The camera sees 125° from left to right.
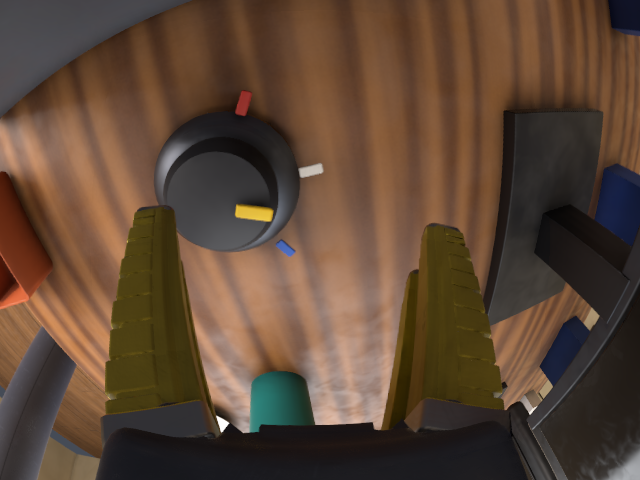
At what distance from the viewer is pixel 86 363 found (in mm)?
325

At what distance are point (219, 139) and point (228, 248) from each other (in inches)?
3.21

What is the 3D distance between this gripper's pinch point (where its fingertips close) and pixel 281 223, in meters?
0.100

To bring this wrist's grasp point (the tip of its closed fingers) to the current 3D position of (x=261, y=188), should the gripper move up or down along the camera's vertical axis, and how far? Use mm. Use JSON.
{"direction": "up", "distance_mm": 40}

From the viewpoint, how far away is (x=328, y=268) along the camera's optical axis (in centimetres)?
29.2

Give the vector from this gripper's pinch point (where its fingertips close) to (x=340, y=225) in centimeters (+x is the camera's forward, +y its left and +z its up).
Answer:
(12.3, -2.9, 1.8)

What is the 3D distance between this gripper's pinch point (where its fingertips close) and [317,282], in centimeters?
15.8

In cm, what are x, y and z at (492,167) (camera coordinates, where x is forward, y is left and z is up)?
(26.0, -17.8, 7.5)

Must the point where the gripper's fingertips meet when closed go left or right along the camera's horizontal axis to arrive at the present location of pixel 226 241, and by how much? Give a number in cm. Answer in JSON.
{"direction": "left", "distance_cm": 6.0}

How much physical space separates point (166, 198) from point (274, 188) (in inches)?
3.14

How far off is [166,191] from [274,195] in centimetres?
7.9

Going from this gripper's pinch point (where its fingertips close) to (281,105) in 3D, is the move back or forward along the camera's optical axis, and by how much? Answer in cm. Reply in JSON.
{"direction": "forward", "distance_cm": 6.1}

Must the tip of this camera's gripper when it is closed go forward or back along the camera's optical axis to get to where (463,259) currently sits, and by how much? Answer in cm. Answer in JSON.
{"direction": "back", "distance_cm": 3.3}

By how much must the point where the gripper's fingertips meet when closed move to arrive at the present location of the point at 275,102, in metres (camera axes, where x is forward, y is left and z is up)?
(0.059, 0.024, 0.110)

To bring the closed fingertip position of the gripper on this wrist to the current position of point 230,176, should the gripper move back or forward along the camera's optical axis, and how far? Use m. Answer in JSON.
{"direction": "forward", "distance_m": 0.039}

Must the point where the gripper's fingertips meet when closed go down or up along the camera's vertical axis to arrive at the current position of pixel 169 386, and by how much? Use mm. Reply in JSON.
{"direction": "down", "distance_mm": 28}

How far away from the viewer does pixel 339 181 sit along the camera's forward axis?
247mm

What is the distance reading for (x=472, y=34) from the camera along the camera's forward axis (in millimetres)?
189

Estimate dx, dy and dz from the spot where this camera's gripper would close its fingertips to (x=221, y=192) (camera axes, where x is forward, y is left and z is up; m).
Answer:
(0.043, 0.057, 0.037)

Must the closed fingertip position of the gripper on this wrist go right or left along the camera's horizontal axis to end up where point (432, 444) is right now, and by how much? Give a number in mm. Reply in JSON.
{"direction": "right", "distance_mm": 33}
